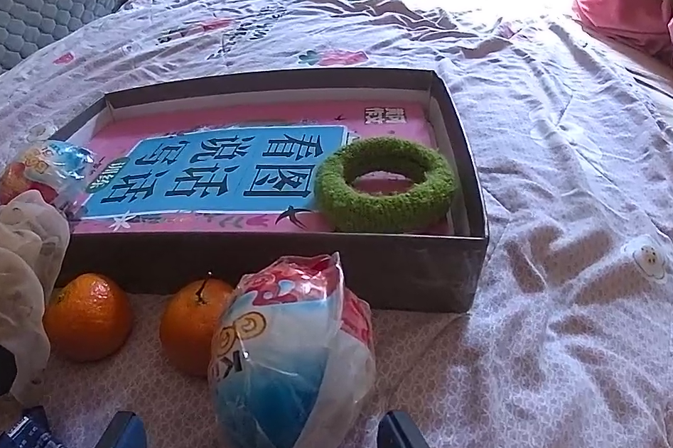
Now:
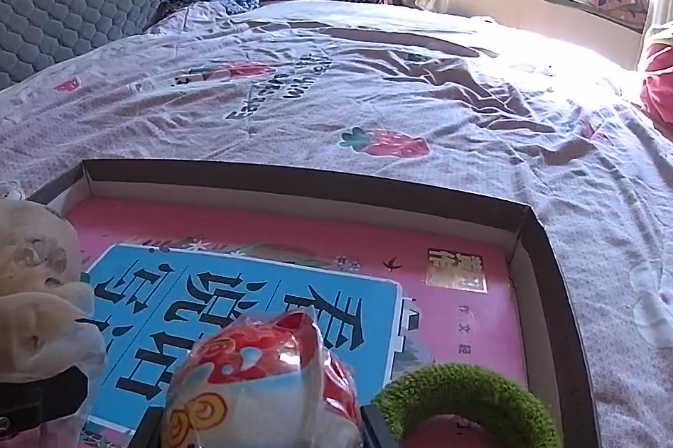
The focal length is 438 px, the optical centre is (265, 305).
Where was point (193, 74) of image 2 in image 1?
[172, 33]
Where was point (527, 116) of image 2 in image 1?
[454, 28]
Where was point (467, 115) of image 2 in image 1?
[401, 33]
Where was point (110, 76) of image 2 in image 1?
[99, 46]
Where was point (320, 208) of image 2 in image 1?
[286, 95]
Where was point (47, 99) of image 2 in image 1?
[49, 71]
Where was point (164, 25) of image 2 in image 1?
[135, 1]
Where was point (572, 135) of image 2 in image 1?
[491, 36]
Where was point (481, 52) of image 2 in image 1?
out of view
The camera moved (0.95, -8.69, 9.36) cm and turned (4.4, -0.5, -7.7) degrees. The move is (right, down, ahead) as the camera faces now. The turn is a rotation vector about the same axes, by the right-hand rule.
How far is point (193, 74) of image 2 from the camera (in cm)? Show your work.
In image 1: (172, 33)
Lens distortion: too large to triangulate
Depth by eye: about 49.3 cm
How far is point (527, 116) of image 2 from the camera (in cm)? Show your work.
In image 1: (454, 28)
Lens distortion: too large to triangulate
Depth by eye: about 39.6 cm
